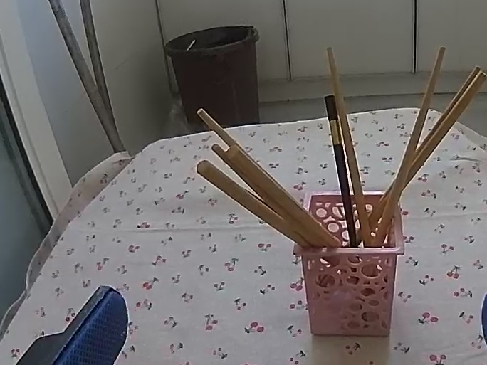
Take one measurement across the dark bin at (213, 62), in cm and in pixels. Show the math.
True span ~ 22.2 cm
Edges: (176, 77), (257, 75)
Apparent span = sqrt((257 - 176)**2 + (77 - 75)**2) = 81 px
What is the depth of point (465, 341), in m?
0.337
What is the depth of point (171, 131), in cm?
119.0
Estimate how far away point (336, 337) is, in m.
0.359
